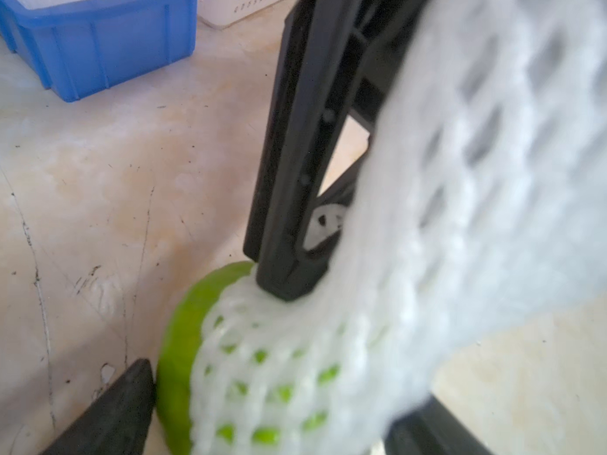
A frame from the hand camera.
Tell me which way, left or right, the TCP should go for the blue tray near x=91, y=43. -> Hmm, left.
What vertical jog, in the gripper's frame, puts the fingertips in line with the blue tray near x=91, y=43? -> Move 9.0 centimetres up.
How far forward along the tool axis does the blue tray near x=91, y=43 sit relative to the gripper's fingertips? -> Approx. 15.3 centimetres.
